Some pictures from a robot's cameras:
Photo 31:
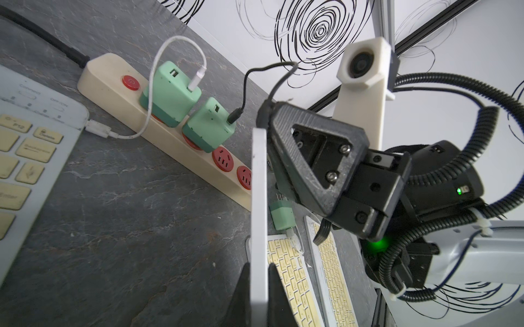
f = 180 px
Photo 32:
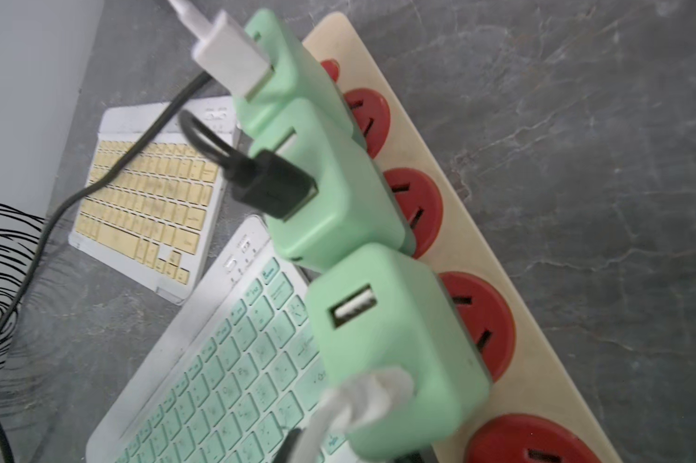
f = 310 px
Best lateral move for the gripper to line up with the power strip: right.
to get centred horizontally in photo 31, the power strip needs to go right.
